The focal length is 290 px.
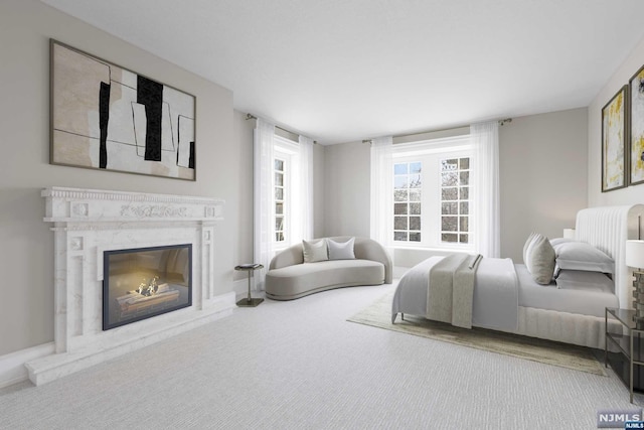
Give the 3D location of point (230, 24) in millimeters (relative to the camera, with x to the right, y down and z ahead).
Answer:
(-758, -1583, 2453)

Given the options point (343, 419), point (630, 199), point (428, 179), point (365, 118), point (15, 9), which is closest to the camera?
point (343, 419)

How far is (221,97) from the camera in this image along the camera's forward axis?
12.1 ft

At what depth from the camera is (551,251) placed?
273cm

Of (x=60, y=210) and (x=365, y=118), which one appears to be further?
(x=365, y=118)

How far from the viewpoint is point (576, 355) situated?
2471 mm

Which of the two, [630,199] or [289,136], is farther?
[289,136]

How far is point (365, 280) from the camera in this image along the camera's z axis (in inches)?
192

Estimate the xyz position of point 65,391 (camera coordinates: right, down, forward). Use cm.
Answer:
(-174, 120, 201)

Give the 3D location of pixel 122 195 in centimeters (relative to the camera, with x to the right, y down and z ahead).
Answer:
(-179, -17, 263)

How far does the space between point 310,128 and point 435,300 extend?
11.7ft

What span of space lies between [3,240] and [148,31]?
199 centimetres

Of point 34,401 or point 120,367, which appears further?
point 120,367

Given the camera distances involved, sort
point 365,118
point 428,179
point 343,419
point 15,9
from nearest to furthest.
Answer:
point 343,419 < point 15,9 < point 365,118 < point 428,179

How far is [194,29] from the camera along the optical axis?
99.8 inches

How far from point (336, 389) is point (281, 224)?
3.67 m

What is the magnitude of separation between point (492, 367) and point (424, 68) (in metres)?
2.87

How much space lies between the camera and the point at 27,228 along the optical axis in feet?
7.18

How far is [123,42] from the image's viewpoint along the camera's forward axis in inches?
107

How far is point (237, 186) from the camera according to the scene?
4.00m

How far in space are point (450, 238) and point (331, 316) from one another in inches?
118

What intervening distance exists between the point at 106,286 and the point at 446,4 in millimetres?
3571

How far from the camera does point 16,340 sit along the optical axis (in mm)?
2133
